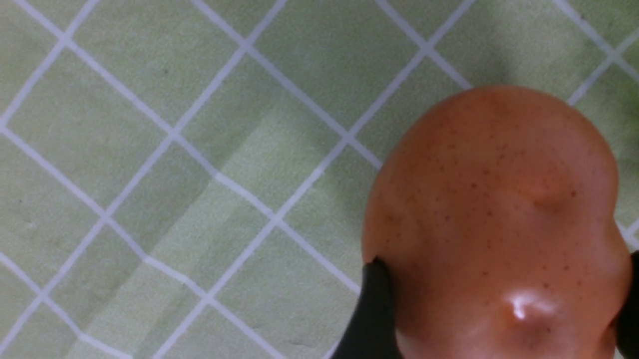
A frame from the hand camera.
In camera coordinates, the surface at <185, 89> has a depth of 15.6 cm.
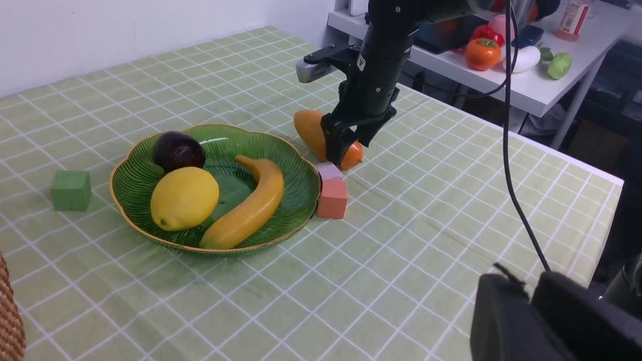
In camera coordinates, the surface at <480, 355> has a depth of 10.9 cm.
